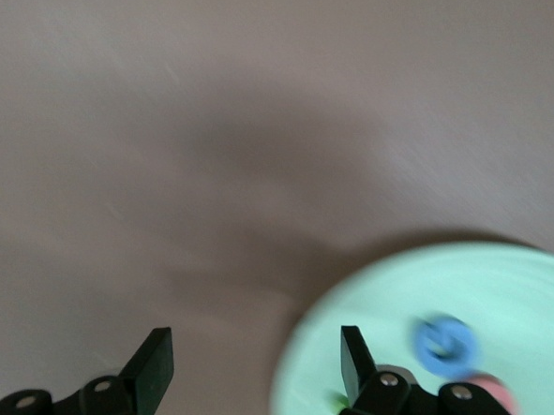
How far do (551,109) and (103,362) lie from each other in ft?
0.980

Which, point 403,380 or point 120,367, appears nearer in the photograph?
point 403,380

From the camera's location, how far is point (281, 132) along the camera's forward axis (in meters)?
0.198

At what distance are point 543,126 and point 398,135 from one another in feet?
0.223

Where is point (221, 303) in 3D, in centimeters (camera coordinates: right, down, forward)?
(-3.3, 5.8, 21.9)

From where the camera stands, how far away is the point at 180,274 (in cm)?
22.2

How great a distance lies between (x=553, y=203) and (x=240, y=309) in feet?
0.577

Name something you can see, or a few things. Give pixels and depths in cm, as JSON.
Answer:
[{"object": "blue letter", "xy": [444, 345], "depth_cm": 18.9}, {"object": "mint plate", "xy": [501, 289], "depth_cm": 17.9}]

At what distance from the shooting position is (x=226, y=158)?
0.206m

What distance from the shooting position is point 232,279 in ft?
0.707

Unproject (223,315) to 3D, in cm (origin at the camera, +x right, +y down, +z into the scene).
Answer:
(-3.2, 6.5, 22.0)

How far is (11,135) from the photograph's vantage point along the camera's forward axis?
9.10 inches

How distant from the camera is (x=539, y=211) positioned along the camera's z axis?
179mm

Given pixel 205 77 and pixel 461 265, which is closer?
pixel 461 265

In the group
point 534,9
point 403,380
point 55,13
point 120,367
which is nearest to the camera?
point 403,380

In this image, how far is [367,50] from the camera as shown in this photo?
18.5 centimetres

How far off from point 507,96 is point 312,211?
0.368 ft

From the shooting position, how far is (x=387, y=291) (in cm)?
18.8
